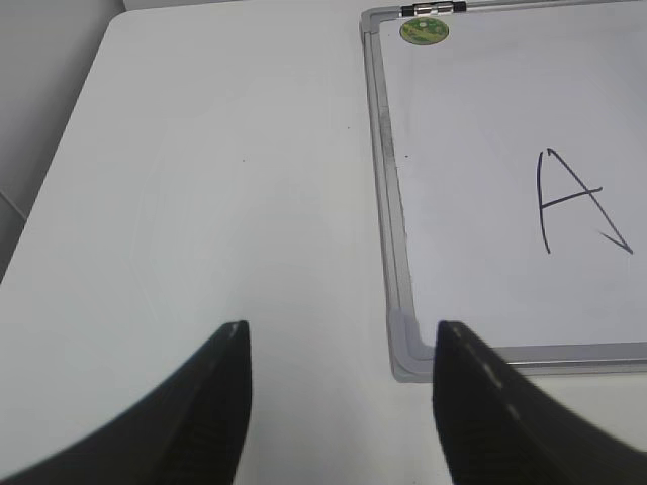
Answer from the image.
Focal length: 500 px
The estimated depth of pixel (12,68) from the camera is 523 mm.
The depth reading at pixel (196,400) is 81 mm.
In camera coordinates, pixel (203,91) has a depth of 544 mm.
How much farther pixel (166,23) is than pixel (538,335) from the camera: 292 mm.
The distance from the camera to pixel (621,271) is 366 mm.
